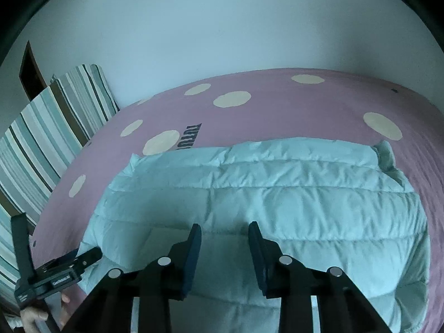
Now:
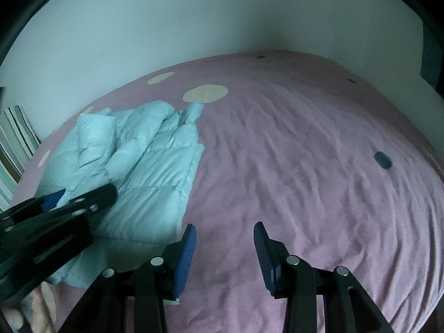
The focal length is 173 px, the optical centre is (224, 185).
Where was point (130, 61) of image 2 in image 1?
[261, 47]
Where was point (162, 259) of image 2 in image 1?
on the gripper
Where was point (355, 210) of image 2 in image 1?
out of view
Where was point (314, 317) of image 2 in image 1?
on the gripper
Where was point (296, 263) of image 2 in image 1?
on the gripper
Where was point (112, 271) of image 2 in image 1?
on the gripper
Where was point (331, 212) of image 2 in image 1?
out of view
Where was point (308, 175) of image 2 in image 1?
out of view
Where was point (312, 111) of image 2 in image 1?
out of view
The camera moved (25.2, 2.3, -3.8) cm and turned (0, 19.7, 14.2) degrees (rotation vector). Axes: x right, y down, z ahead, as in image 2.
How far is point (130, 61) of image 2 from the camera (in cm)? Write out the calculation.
Same point in image 1: (261, 47)
Lens distortion: too large to triangulate
Estimated depth ~ 52.5 cm
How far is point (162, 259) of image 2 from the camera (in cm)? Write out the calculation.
Same point in image 1: it moves with the camera, so can't triangulate
Estimated depth ~ 7.5 cm
